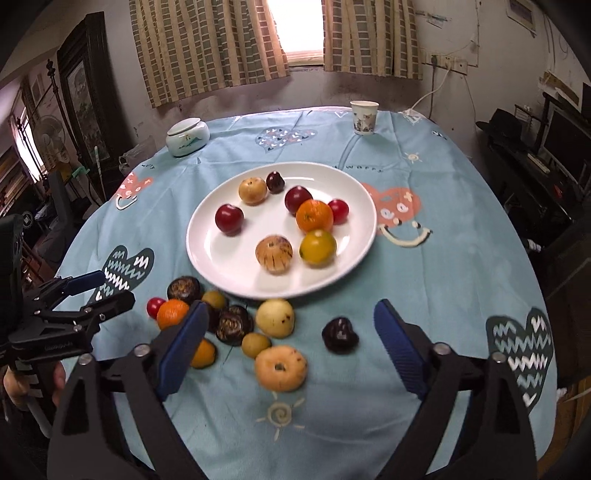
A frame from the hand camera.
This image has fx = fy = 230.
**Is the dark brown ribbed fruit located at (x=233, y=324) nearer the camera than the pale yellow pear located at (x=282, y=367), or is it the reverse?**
The pale yellow pear

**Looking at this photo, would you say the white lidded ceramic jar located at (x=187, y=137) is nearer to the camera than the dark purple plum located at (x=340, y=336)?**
No

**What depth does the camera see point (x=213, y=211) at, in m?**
0.340 m

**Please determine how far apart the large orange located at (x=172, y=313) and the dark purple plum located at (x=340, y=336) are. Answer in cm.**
16.9 cm

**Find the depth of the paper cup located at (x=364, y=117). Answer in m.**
0.477 m

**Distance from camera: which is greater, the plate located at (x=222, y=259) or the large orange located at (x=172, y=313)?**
The plate

